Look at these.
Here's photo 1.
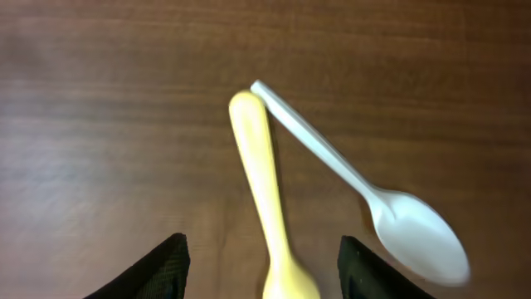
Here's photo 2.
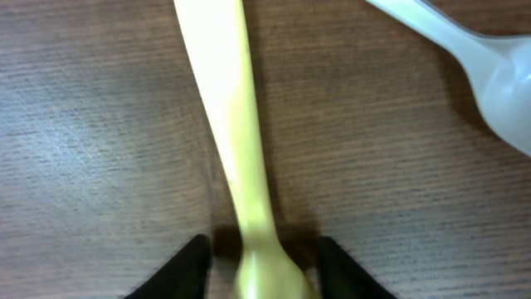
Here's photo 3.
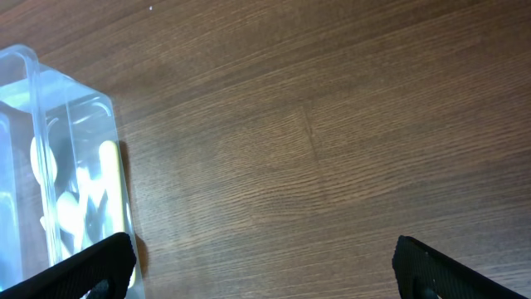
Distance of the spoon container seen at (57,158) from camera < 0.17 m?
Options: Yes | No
No
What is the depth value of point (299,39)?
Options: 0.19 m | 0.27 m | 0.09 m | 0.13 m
0.27 m
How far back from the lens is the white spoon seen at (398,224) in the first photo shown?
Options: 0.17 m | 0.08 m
0.17 m
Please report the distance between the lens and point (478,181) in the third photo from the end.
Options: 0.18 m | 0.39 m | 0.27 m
0.18 m
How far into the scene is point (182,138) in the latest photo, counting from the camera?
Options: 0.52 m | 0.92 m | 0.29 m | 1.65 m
0.29 m
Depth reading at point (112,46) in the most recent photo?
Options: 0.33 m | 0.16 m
0.33 m
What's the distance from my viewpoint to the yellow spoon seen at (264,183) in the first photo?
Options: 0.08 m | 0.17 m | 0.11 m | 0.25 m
0.17 m
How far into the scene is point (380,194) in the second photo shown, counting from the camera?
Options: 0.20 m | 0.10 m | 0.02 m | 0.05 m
0.10 m
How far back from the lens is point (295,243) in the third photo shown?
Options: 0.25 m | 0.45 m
0.25 m
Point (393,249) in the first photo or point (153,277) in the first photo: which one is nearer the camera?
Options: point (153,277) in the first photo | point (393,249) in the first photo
point (153,277) in the first photo
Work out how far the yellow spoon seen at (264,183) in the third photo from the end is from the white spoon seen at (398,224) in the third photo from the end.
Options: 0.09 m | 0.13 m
0.09 m
